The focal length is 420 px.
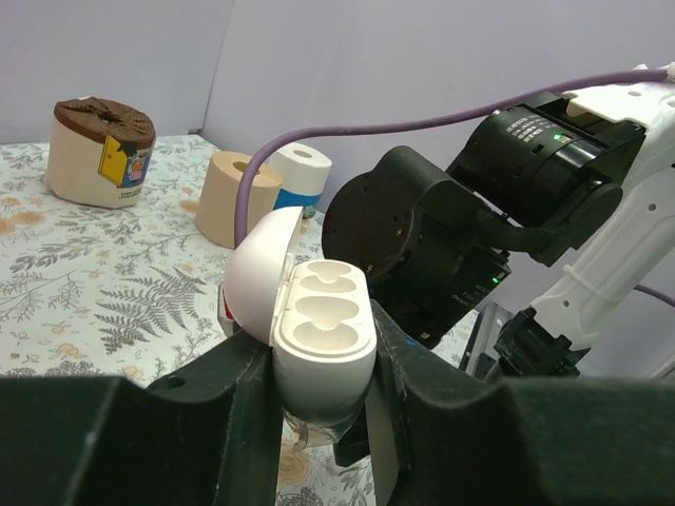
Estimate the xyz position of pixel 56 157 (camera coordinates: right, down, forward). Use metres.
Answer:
(-0.346, -0.126, 0.519)

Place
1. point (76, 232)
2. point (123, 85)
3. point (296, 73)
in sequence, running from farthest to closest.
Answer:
1. point (296, 73)
2. point (123, 85)
3. point (76, 232)

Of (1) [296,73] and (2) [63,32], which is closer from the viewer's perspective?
(2) [63,32]

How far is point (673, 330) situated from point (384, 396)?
2.624 feet

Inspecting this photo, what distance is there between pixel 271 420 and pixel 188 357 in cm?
34.3

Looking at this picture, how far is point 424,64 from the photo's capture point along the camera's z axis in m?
0.71

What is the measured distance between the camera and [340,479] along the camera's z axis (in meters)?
0.37

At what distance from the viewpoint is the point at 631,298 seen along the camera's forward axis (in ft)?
2.23

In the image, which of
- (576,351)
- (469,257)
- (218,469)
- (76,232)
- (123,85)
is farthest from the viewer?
(123,85)

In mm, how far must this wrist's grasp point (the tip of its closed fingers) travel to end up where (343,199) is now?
77

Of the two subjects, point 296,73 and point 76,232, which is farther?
point 296,73

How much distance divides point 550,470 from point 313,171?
0.72m

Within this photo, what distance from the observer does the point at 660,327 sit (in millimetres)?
670

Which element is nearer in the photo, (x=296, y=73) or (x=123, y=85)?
(x=123, y=85)

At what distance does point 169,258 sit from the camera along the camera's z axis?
53.0 centimetres

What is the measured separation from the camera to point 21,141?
642 millimetres

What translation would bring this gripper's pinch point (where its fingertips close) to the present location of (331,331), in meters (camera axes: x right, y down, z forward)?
(0.002, -0.001, -0.052)

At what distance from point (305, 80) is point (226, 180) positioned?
1.237 ft

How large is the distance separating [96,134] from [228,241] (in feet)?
0.69

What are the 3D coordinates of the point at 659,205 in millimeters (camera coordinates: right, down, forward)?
(300, -47, 370)

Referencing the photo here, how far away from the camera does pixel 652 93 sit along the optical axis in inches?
9.86

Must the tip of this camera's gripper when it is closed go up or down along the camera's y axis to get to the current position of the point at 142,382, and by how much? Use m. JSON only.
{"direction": "down", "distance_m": 0.095}

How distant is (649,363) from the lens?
69.2 cm

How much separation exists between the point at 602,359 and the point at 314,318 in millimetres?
807

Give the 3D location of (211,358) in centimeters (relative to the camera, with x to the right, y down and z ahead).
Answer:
(-2.5, 2.2, 8.9)

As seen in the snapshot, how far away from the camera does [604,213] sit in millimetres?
216

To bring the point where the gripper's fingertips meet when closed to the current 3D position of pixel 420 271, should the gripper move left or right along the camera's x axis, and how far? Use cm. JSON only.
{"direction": "right", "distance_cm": 4.5}
